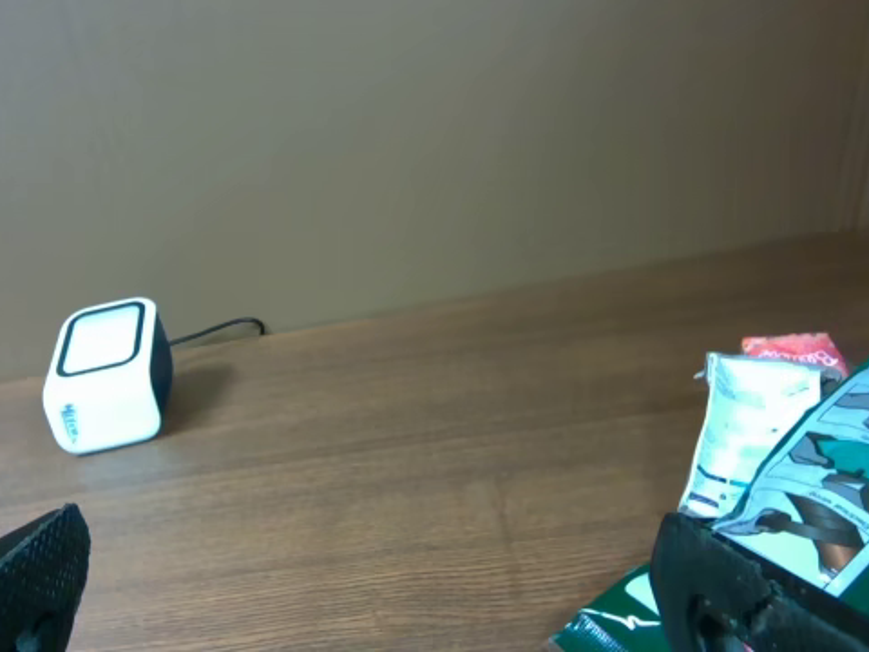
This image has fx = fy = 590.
How far forward along the tool axis does the red packet sit relative to the gripper's fingertips (centimeters)? Roughly is fine. Answer in JSON. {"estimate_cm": 28}
The red packet sideways from the fingers: how far (centimeters)? Roughly is fine. Answer in JSON. Use signs: + is left. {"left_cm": -29}
